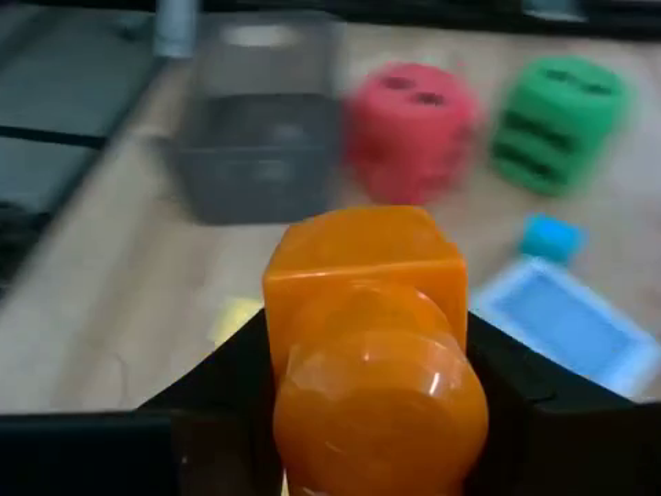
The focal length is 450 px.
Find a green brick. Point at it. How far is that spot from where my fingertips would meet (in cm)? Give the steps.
Where the fingertips would meet: pixel (365, 320), depth: about 10.9 cm
Green brick: pixel (568, 97), depth: about 31.4 cm
Ahead = object depth - fingertip depth = 31.4 - 10.9 = 20.5 cm
Right of the fingertips: about 16.3 cm
Down from the fingertips: about -12.1 cm
Straight-line distance = sqrt(ahead^2 + right^2 + down^2) = sqrt(20.5^2 + 16.3^2 + (-12.1)^2) = 28.9 cm
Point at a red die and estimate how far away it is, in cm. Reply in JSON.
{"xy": [415, 115], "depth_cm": 30.5}
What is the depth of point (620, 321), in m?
0.269
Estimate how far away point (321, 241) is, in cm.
8.7
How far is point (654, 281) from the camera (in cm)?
30.9
